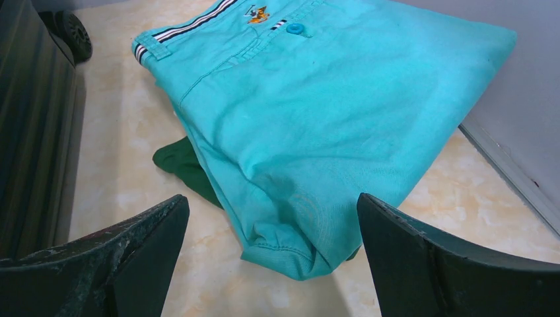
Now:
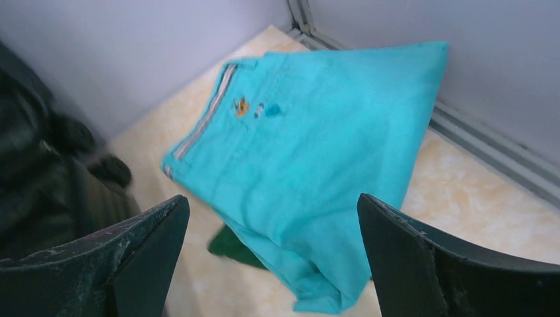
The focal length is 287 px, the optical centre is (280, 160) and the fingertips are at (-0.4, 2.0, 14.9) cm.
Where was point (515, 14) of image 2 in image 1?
out of view
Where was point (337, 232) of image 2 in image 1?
[334, 180]
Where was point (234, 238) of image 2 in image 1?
[191, 155]
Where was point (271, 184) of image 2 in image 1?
[265, 104]
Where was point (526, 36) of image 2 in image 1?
out of view
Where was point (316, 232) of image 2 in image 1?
[306, 172]
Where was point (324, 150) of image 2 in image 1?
[346, 87]
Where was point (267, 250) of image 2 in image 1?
[230, 179]
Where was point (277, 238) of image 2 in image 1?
[248, 168]
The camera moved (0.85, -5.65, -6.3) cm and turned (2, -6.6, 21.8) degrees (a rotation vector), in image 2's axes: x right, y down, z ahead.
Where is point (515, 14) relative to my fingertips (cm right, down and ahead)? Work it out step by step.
Same point in image 1: out of view, so can't triangulate
Depth ≈ 23.3 cm
Right of the camera ≈ 19.4 cm
Down from the camera ≈ -12.1 cm
Offset = (right, down, depth) − fingertips = (19.4, -12.1, 23.3) − (-0.4, 2.0, 14.9) = (19.8, -14.1, 8.4) cm
Between the fingers? no
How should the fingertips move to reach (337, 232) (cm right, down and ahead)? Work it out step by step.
Same point in image 1: (334, 180)
Lens distortion: small
Without the rotation = (334, 180) rotated by (-2, 6.6, -21.8) degrees = (374, 162)
Disparity in y = 162 − 232 = -70 px
Pixels from centre = 162 − 160 = 2 px
Depth = (focal length × move down − pixels from centre × move ahead) ÷ disparity = (287 × (-5.65) − 2 × (-6.3)) ÷ (-70) = (-1621.55 − (-12.6)) ÷ (-70) = -1608.95 ÷ (-70) = 23.0 cm
Right of the camera = (x − centre x) × depth ÷ focal length = (337 − 280) × 23.0 ÷ 287 = 4.6 cm
Down from the camera = (y − centre y) × depth ÷ focal length = (232 − 160) × 23.0 ÷ 287 = 5.8 cm
Offset = (right, down, depth) − fingertips = (4.6, 5.8, 23.0) − (-0.4, 2.0, 14.9) = (5.0, 3.8, 8.1) cm
Between the fingers? no
